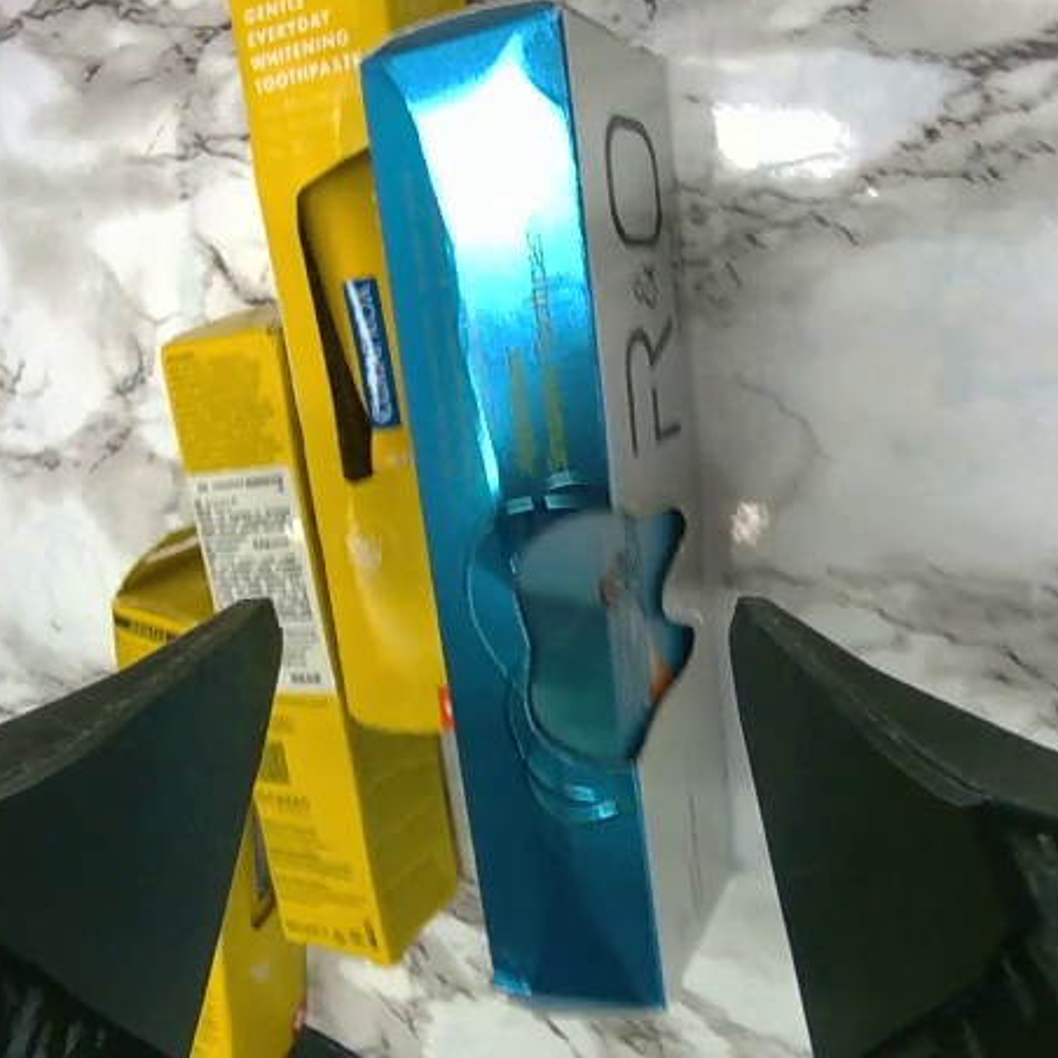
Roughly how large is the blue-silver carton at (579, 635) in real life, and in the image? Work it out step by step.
True size ≈ 18.5 cm
Endpoints: (505, 5), (623, 1004)
Size in pixels = sqrt((623 - 505)^2 + (1004 - 5)^2) = 1006 px
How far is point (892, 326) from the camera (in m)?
0.18
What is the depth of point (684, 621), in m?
0.19
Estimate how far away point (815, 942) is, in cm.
10.6
